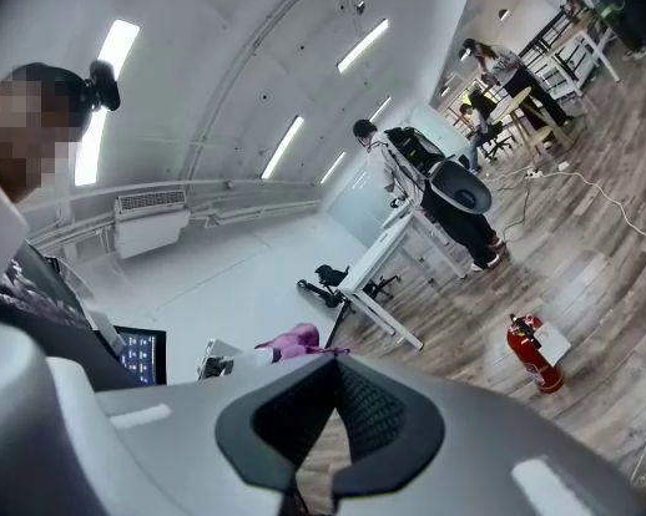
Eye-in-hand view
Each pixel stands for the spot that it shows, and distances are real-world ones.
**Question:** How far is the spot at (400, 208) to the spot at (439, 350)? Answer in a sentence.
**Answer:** Taking depth into account, the spot at (400, 208) and the spot at (439, 350) are 1.74m apart.

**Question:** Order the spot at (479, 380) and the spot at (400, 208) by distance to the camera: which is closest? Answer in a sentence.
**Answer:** Of the spot at (400, 208) and the spot at (479, 380), the one nearer the lens is the spot at (479, 380).

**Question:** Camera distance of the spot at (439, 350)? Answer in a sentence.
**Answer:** In camera coordinates, the spot at (439, 350) has a depth of 1.07m.

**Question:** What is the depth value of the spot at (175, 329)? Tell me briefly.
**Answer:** The scene depth at the spot at (175, 329) is 1.79m.

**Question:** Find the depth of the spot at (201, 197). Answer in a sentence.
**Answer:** The photo places the spot at (201, 197) at a depth of 2.74m.

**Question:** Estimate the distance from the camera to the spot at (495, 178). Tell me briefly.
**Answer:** From the lens, the spot at (495, 178) is about 1.92m away.

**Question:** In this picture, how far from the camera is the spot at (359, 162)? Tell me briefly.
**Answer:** The spot at (359, 162) appears at a camera distance of 5.03m.

